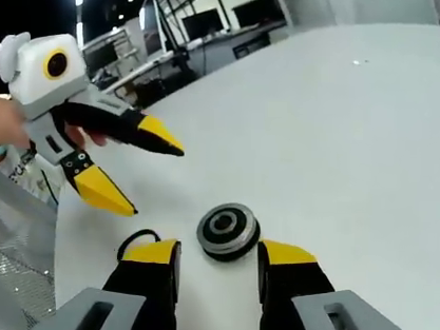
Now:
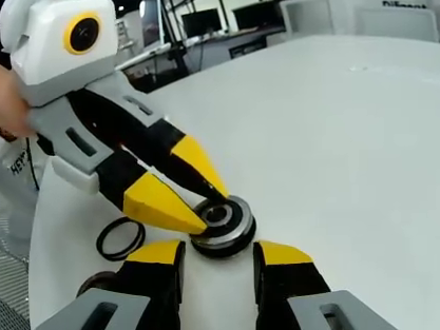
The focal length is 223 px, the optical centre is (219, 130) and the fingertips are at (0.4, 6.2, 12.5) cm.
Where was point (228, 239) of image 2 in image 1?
[234, 244]
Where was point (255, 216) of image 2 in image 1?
[259, 221]
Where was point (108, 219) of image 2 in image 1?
[127, 231]
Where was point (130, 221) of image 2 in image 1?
[149, 233]
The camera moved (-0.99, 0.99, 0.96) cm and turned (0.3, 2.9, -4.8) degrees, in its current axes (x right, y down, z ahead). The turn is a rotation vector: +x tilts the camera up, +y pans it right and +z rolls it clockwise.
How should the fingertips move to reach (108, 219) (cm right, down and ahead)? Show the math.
Same point in image 1: (127, 231)
Lens distortion: too large to triangulate
Depth by eye ~ 17.4 cm
Right of the camera ~ -10.1 cm
Down from the camera ~ 8.2 cm
Offset = (right, down, depth) - fingertips = (-10.1, 8.2, 17.4) - (0.4, 6.2, 12.5) = (-10.5, 2.0, 4.9) cm
Between the fingers? no
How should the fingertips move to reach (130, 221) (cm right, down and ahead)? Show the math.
Same point in image 1: (149, 233)
Lens distortion: too large to triangulate
Depth by eye ~ 16.7 cm
Right of the camera ~ -7.5 cm
Down from the camera ~ 7.8 cm
Offset = (right, down, depth) - fingertips = (-7.5, 7.8, 16.7) - (0.4, 6.2, 12.5) = (-7.9, 1.6, 4.2) cm
Between the fingers? no
